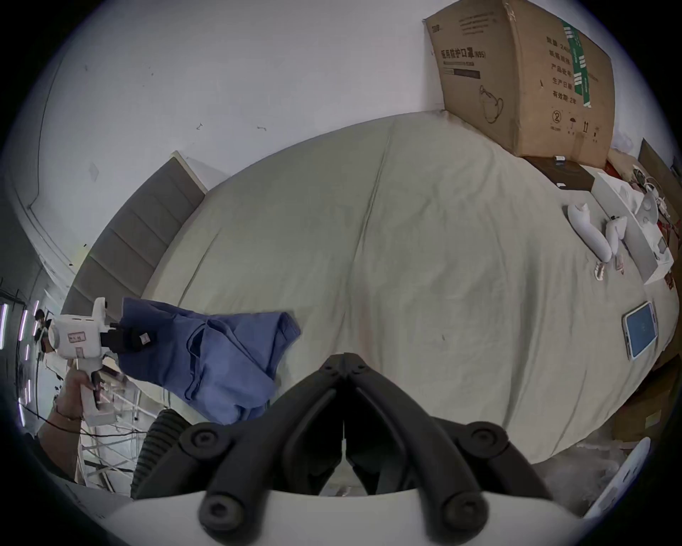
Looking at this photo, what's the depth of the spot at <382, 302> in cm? The camera is 25.7 cm from the spot at <382, 302>.
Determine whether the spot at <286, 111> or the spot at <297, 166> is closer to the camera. Looks like the spot at <297, 166>.
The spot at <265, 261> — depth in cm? Roughly 39.0 cm.
